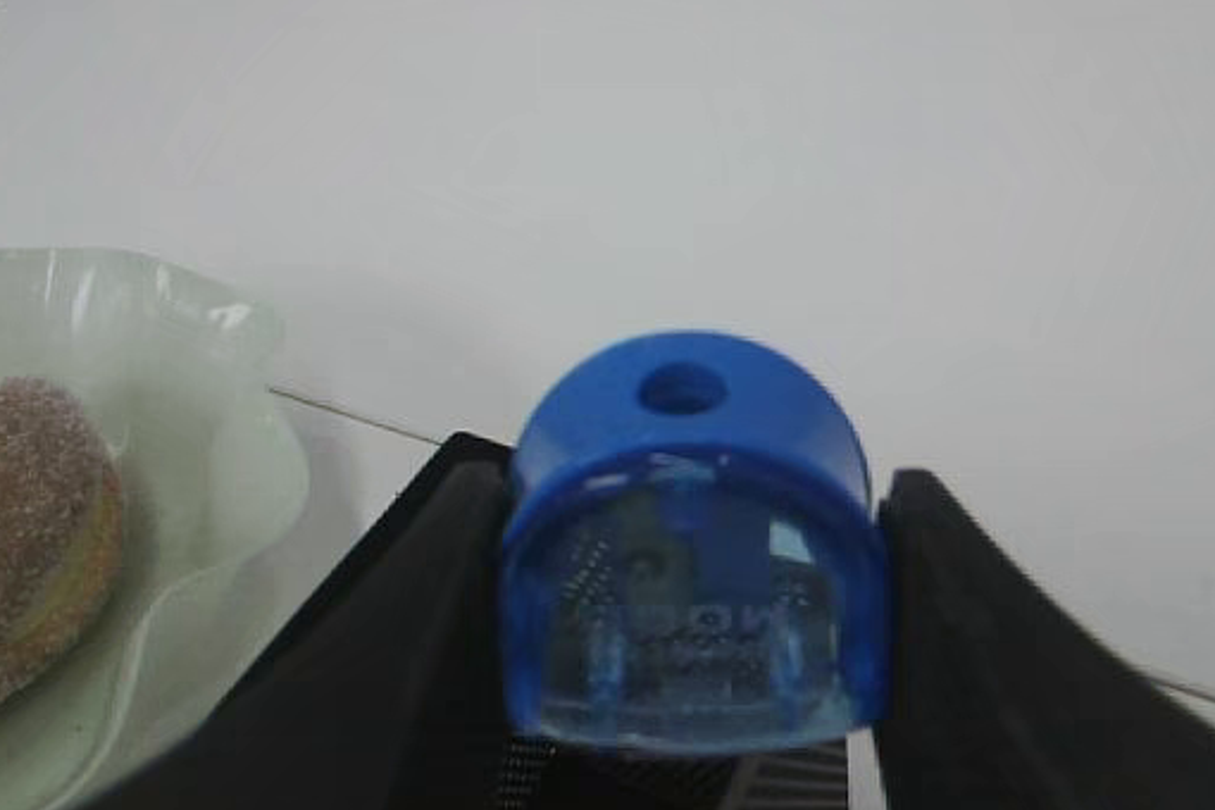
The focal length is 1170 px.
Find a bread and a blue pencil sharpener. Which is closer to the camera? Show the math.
Bread: at (15, 541), depth ≈ 28.0 cm
Blue pencil sharpener: at (694, 541), depth ≈ 10.0 cm
Compare the depths: 10.0 < 28.0
Answer: blue pencil sharpener
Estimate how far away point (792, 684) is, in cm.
10.0
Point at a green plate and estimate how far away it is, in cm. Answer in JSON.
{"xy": [196, 349], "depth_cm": 34.3}
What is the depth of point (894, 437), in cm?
33.9
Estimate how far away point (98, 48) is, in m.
0.618
